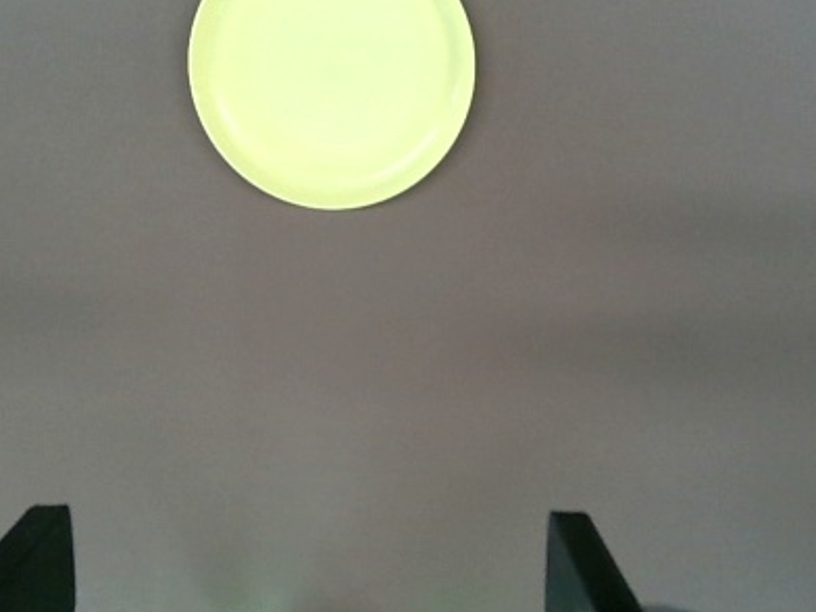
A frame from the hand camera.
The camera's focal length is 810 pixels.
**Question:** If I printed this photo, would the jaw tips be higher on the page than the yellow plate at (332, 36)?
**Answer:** no

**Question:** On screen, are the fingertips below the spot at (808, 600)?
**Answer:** no

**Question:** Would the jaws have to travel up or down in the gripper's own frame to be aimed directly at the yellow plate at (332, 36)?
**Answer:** up

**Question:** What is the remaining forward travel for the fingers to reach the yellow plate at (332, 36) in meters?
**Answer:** ~0.382 m

